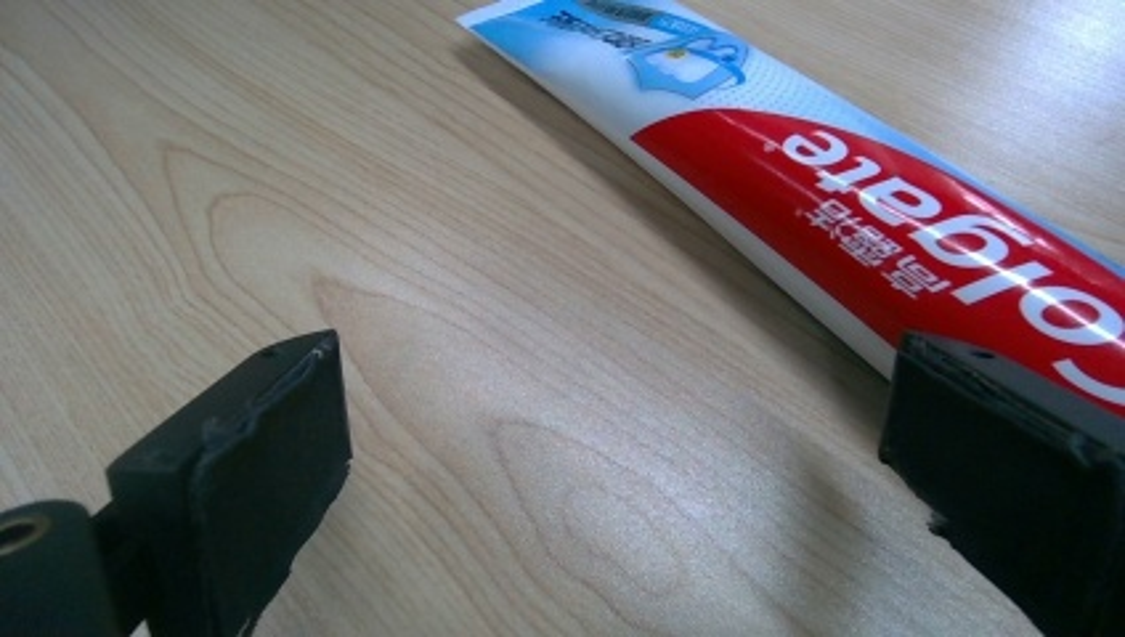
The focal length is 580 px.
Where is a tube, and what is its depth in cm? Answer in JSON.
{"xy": [876, 226], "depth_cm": 10.2}
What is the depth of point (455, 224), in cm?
14.5
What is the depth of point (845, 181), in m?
0.11
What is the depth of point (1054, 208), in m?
0.14
